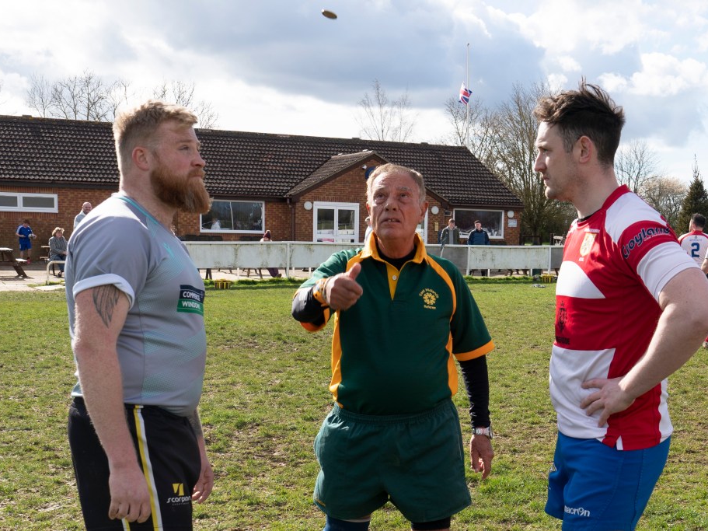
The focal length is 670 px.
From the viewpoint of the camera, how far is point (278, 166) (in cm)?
2964

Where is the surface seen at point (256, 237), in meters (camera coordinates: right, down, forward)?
(-4.03, -1.15, 27.42)

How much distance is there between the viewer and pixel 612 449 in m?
2.43

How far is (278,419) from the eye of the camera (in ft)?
20.7

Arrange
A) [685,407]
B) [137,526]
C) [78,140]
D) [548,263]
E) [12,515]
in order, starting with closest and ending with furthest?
[137,526], [12,515], [685,407], [548,263], [78,140]

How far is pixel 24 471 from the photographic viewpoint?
4804 millimetres

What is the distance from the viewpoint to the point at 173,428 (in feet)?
7.56

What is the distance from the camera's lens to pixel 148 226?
7.55 feet

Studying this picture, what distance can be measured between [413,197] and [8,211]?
25449mm

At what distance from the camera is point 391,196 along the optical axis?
2837 millimetres

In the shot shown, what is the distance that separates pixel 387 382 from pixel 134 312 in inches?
42.2

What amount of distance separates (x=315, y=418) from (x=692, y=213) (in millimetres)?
38713

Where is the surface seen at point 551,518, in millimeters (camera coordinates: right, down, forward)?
(1275, 1632, 4315)

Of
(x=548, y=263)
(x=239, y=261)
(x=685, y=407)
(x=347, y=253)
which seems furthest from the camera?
(x=548, y=263)

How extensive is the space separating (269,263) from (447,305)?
1671 cm

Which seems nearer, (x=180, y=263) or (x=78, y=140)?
(x=180, y=263)

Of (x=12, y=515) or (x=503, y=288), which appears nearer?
(x=12, y=515)

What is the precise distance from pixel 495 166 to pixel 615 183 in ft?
129

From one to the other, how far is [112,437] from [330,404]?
481 centimetres

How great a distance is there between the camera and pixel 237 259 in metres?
18.8

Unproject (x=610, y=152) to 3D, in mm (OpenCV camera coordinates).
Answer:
(1016, -447, 2648)

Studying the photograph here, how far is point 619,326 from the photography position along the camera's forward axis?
2.45 metres

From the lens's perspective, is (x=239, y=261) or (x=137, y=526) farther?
(x=239, y=261)
